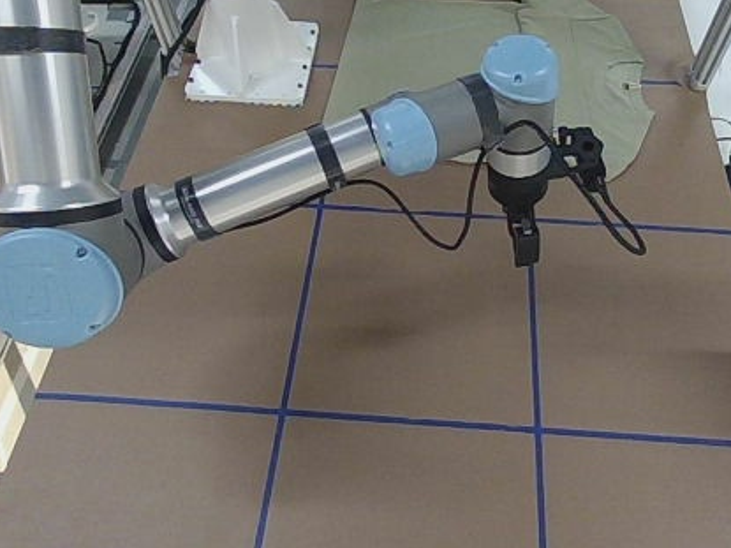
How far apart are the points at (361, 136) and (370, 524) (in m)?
0.557
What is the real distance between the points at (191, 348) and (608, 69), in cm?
106.3
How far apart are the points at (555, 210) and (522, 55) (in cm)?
64.9
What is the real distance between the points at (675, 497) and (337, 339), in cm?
56.9
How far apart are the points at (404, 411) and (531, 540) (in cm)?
25.8
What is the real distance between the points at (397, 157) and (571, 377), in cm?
58.7
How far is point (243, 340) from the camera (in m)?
1.090
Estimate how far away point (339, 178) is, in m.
0.769
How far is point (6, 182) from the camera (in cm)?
57.9
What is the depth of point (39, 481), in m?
0.961
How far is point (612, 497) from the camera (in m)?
0.950
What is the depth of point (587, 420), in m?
1.017
